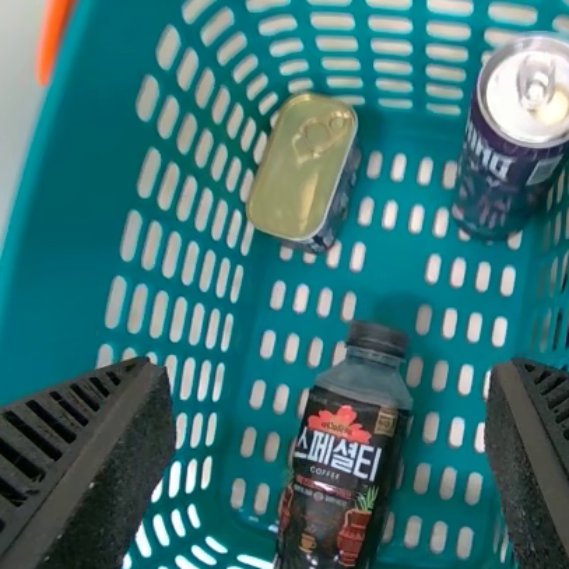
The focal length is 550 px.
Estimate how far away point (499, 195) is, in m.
0.300
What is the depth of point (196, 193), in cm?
31.7
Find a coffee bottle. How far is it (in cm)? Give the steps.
Pixel: (337, 464)
Edge pixels: (292, 445), (397, 471)
Size in pixels = sqrt((397 - 292)^2 + (471 - 445)^2) = 108 px
Actual size ≈ 6.5 cm
Distance = focal length * actual size / size in pixels = 550 * 6.5 / 108 = 33.1 cm
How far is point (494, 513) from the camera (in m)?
0.369
